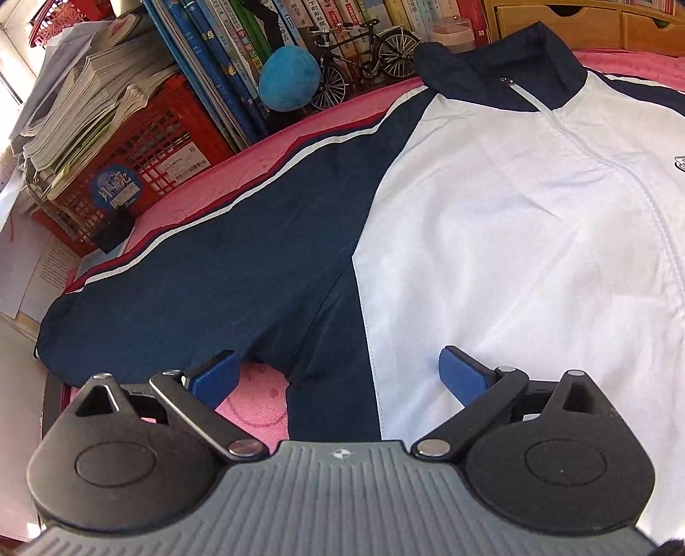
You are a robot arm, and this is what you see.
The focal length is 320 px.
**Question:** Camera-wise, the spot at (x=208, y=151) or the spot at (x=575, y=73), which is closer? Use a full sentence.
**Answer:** In the comparison between the spot at (x=208, y=151) and the spot at (x=575, y=73), the closer to the camera is the spot at (x=575, y=73).

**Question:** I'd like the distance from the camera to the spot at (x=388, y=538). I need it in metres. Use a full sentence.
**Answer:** Looking through the camera, the spot at (x=388, y=538) is about 0.036m away.

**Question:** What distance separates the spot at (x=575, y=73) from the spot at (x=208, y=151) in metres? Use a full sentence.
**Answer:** The distance from the spot at (x=575, y=73) to the spot at (x=208, y=151) is 0.432m.

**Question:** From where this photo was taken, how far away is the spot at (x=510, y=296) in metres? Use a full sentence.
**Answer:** The distance from the camera to the spot at (x=510, y=296) is 0.141m.

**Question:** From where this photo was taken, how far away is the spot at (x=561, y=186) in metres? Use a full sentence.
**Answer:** The distance from the camera to the spot at (x=561, y=186) is 0.162m.

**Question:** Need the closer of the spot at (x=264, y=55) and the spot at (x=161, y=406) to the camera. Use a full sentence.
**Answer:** Of the spot at (x=161, y=406) and the spot at (x=264, y=55), the one nearer the lens is the spot at (x=161, y=406).

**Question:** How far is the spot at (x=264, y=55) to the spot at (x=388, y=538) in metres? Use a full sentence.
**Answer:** The direct distance between the spot at (x=264, y=55) and the spot at (x=388, y=538) works out to 0.397m.

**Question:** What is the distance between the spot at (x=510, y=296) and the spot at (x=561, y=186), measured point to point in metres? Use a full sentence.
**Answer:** The distance from the spot at (x=510, y=296) to the spot at (x=561, y=186) is 0.090m.

